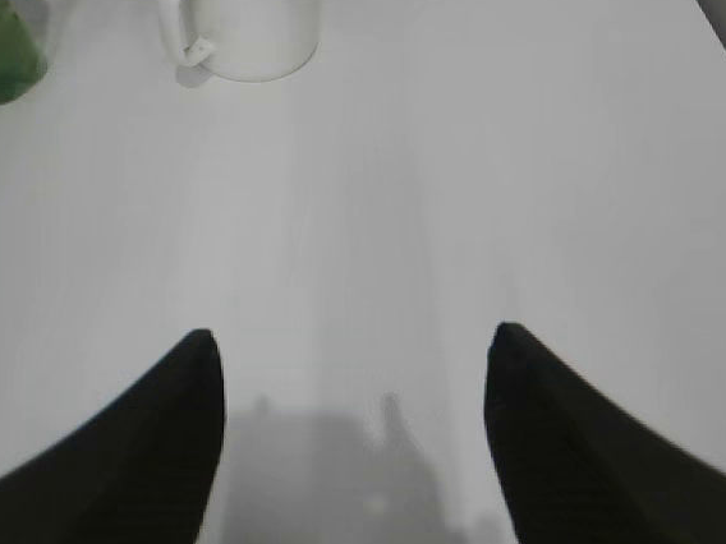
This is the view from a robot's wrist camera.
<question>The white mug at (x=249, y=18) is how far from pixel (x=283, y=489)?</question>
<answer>Around 0.234 meters</answer>
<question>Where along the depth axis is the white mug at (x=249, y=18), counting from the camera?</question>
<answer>Around 0.327 meters</answer>
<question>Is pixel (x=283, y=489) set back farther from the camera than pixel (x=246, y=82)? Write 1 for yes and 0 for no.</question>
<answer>0</answer>
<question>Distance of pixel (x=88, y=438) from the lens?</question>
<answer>Around 0.084 meters</answer>
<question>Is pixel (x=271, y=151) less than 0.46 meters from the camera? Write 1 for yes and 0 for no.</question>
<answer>1</answer>
